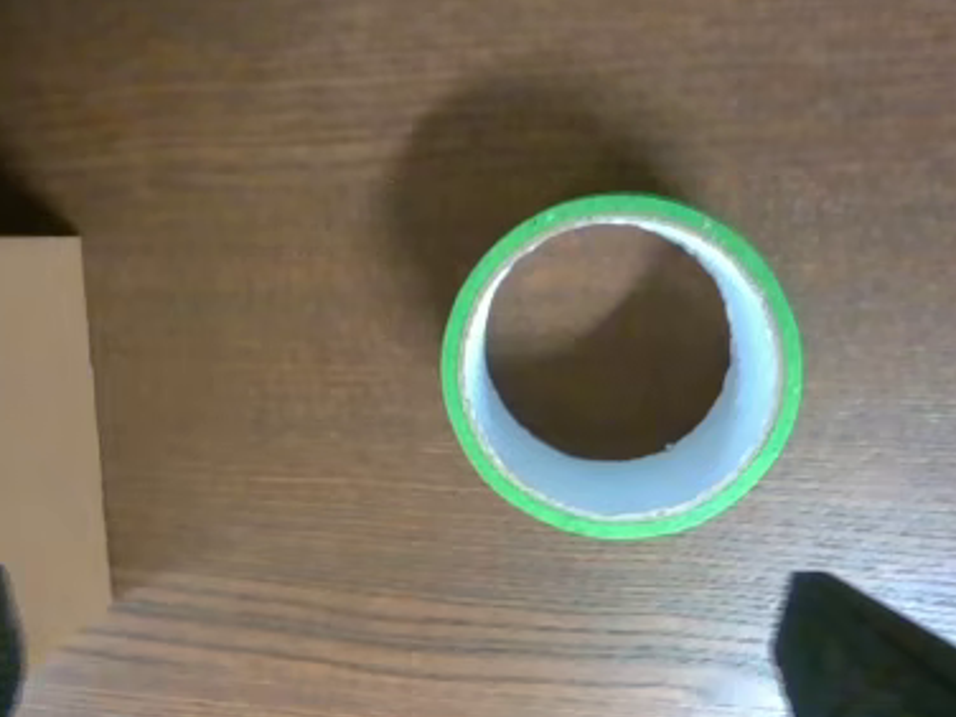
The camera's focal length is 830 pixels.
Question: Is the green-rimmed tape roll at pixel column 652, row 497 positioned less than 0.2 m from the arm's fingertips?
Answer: yes

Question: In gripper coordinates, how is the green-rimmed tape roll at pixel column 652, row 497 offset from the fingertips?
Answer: right: 0.067 m; down: 0.070 m; forward: 0.111 m

